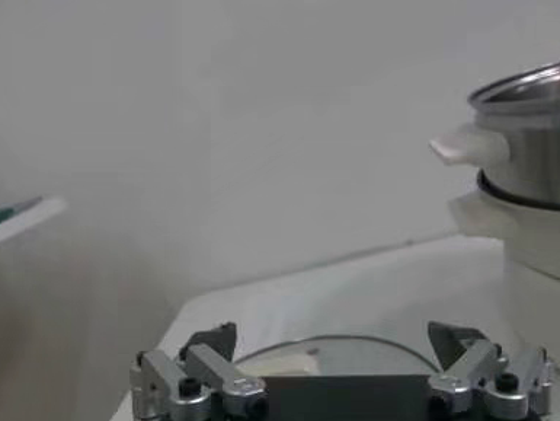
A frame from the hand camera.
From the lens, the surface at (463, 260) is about 60.8 cm away.
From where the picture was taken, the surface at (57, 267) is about 78.6 cm away.
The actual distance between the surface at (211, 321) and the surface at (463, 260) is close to 34.5 cm.
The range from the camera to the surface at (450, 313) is 49.8 cm.
